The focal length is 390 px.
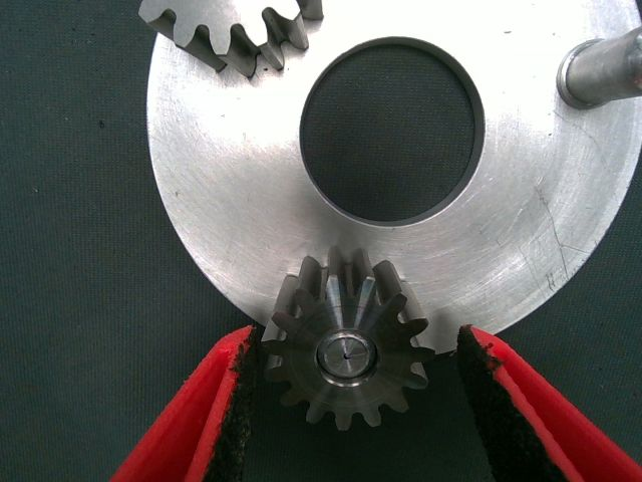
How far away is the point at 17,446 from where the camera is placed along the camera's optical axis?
14.3 centimetres

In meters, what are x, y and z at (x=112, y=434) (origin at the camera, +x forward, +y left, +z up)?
(0.141, 0.078, -0.068)

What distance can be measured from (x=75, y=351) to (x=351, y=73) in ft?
0.425

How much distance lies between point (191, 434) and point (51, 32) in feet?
0.383

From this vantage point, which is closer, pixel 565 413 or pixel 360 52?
pixel 565 413

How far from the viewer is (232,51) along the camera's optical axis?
8.1cm

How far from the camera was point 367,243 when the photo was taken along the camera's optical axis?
0.382 ft

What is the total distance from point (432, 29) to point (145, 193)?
9.5 cm

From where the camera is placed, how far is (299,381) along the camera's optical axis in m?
0.096

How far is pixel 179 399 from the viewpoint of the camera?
0.230 ft

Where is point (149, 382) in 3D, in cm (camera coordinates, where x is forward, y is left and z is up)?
(13.5, 6.1, -4.7)

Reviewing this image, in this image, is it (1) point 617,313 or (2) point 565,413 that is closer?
(2) point 565,413

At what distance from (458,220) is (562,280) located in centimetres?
3.8

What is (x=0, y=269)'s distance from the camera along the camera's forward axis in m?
0.127

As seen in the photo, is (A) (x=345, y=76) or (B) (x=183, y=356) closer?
(A) (x=345, y=76)

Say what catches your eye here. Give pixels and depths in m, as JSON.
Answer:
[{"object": "gear", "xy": [348, 351], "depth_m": 0.093}, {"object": "disc", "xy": [231, 201], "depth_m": 0.115}]

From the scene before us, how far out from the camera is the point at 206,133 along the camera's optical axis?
4.32 inches

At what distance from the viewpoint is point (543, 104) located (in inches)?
4.13
